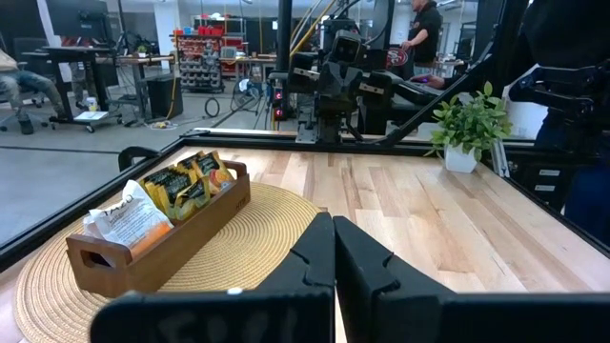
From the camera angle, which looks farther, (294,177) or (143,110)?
(143,110)

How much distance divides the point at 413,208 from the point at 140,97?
11.834 ft

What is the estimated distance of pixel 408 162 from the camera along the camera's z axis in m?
0.531

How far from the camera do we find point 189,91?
3.985 metres

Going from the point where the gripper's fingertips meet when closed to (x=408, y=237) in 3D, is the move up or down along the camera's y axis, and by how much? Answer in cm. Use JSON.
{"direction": "down", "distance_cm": 5.4}

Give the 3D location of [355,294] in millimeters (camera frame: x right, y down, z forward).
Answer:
(11, 29, 74)

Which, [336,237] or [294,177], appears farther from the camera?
[294,177]

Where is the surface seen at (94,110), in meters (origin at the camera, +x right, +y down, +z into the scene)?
(-2.269, -0.677, 3.258)

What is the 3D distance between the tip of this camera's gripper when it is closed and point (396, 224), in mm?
289

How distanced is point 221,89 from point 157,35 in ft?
3.220

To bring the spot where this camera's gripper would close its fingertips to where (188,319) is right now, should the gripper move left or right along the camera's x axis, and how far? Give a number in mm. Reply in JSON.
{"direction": "left", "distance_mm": 24}

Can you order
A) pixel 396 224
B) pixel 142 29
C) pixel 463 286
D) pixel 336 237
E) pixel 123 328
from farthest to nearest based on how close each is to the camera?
pixel 142 29 → pixel 396 224 → pixel 463 286 → pixel 336 237 → pixel 123 328

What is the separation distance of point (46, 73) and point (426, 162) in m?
4.017

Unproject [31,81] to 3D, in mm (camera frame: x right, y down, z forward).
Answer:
(-2706, -914, 2997)

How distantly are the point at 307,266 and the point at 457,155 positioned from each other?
53.6 centimetres

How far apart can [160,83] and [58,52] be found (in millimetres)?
940

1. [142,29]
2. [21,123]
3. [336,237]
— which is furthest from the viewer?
[142,29]

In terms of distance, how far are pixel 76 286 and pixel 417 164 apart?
0.488 m

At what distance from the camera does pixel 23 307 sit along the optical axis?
26.0 centimetres

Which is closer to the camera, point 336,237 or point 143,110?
point 336,237

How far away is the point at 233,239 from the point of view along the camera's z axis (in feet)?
1.160

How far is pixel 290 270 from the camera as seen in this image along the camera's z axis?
67mm

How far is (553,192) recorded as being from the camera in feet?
1.940

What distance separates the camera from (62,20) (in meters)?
3.066

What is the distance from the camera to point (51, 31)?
315.1 cm

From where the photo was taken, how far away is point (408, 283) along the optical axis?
0.061 m

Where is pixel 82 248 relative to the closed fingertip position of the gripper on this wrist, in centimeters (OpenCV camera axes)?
(-21.4, 4.8, 16.6)
